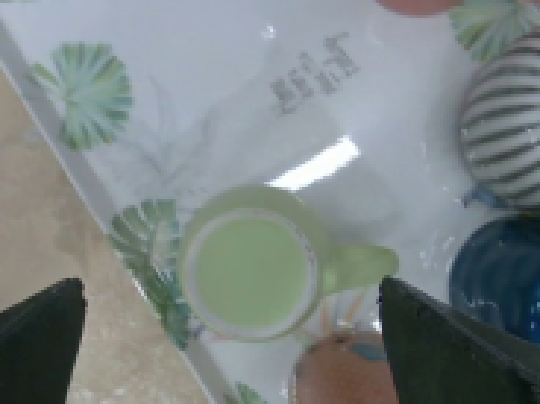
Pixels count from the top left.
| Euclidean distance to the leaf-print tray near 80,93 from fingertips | 22.9 cm |
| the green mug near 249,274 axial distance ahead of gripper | 5.0 cm |
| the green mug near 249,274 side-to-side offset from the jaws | Right by 0.9 cm |
